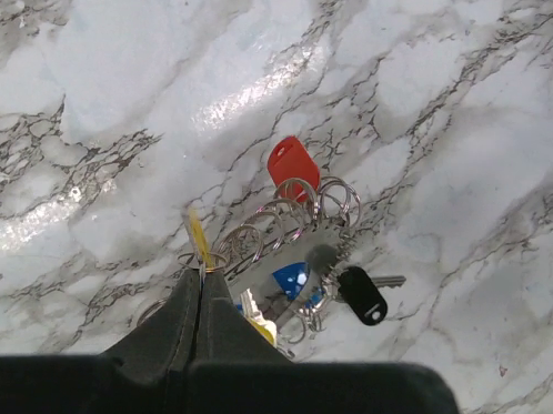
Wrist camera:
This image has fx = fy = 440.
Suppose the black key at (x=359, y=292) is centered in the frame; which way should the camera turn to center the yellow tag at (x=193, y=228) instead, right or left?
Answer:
left
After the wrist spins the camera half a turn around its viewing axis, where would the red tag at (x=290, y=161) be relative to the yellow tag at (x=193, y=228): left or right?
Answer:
left
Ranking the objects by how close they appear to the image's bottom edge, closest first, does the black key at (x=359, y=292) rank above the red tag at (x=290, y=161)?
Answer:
yes
